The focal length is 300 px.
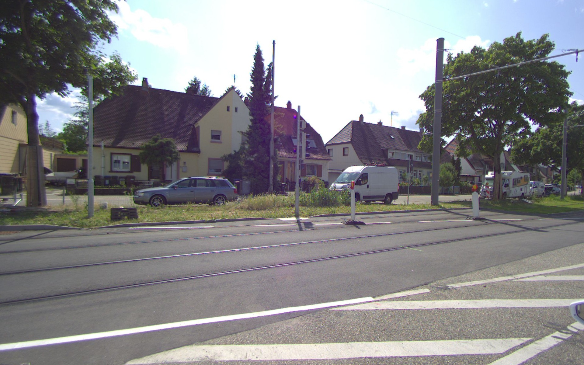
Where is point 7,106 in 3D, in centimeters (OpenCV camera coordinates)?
(-2177, -573, 2272)

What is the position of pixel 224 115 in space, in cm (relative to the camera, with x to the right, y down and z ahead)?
(-671, -634, 2860)

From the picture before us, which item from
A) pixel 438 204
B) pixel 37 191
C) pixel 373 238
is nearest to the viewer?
pixel 373 238

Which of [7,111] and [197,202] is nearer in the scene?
[197,202]

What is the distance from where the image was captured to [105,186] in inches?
752

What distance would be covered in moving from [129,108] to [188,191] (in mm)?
17643

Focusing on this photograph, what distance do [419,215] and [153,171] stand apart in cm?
2205

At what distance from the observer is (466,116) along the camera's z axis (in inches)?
937

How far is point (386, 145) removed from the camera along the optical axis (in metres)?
41.0

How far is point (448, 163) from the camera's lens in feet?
137

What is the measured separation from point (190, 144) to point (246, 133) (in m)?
5.94

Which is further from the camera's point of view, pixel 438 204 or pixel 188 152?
pixel 188 152

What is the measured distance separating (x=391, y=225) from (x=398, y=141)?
38.2m

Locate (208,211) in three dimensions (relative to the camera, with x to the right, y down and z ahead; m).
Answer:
(-3.10, 0.93, 10.87)

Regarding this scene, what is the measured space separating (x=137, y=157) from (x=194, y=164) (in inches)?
185

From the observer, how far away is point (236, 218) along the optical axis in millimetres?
10488

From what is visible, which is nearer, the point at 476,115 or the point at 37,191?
the point at 37,191

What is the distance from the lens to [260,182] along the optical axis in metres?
24.1

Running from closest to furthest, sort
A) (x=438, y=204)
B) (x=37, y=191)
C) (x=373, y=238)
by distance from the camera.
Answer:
(x=373, y=238) < (x=37, y=191) < (x=438, y=204)

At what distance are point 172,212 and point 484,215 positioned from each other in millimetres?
13437

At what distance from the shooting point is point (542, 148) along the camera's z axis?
38.4m

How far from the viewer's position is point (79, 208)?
34.2 ft

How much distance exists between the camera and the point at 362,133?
136ft
